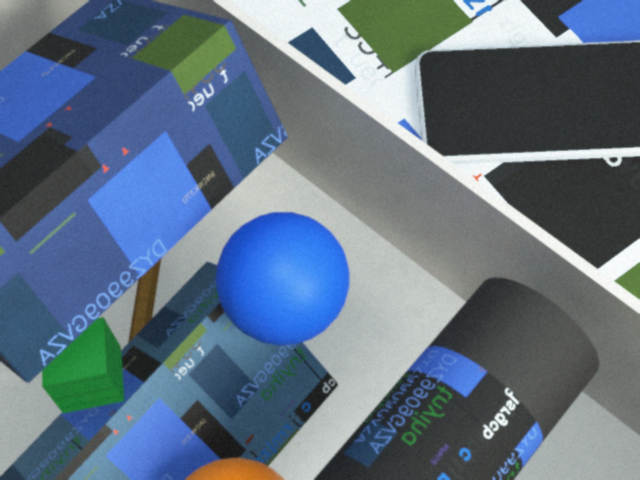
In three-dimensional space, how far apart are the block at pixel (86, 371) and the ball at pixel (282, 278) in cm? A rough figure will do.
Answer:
9 cm
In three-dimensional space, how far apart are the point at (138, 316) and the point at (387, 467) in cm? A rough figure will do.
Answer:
19 cm
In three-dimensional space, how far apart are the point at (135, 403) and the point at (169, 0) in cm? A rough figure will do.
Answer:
20 cm
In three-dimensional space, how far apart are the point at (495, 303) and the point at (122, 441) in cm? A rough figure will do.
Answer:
17 cm
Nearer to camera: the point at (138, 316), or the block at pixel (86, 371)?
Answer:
the block at pixel (86, 371)
